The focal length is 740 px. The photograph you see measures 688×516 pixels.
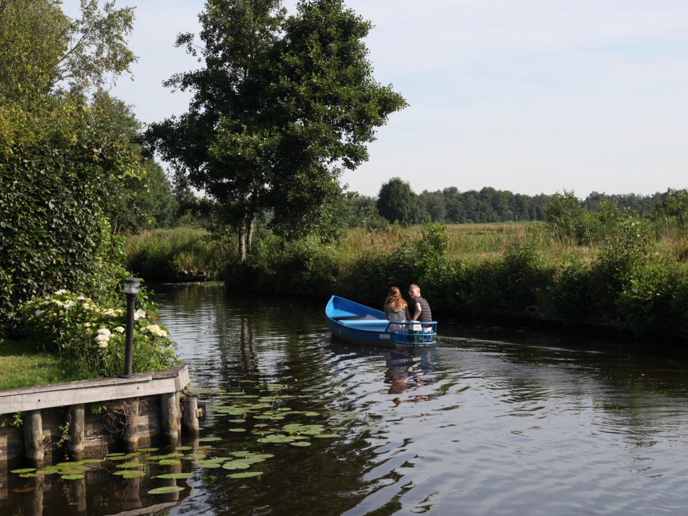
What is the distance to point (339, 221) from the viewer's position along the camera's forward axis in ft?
137

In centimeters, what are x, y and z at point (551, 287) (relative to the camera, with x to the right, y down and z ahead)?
(637, 90, 2261)

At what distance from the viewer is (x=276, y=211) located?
38322 millimetres

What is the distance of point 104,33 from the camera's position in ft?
111

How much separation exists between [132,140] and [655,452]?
115 feet

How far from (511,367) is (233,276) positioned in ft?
89.9

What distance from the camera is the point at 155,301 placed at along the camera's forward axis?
1340 inches

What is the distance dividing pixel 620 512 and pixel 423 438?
333 cm

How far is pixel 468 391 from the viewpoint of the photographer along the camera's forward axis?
13249mm

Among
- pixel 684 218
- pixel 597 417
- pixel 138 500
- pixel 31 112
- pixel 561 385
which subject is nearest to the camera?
pixel 138 500

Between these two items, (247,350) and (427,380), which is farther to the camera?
(247,350)

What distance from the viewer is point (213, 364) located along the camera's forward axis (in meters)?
16.7

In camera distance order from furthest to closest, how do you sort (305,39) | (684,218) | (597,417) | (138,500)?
(305,39)
(684,218)
(597,417)
(138,500)

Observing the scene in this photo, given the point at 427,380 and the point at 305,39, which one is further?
the point at 305,39

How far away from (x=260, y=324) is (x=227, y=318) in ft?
7.81

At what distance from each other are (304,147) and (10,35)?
13.8 m

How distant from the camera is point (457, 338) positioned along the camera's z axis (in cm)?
2030

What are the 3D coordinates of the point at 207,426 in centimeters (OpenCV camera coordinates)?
(-197, 244, 1072)

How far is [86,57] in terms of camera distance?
1352 inches

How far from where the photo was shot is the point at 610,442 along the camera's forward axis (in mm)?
9606

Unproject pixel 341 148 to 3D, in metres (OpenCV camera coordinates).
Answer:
(-0.11, -5.41, 36.55)

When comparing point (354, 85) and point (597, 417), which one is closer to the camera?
point (597, 417)

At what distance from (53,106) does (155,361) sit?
502 inches
